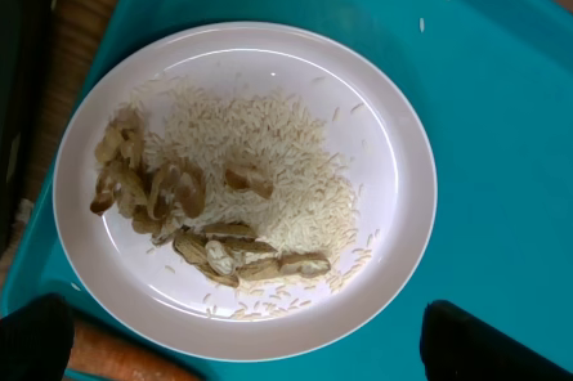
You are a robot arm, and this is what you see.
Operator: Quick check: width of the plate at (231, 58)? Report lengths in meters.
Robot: The plate at (231, 58) has a width of 0.182 m.
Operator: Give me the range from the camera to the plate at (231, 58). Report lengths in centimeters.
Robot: The plate at (231, 58) is at a depth of 19.0 cm.
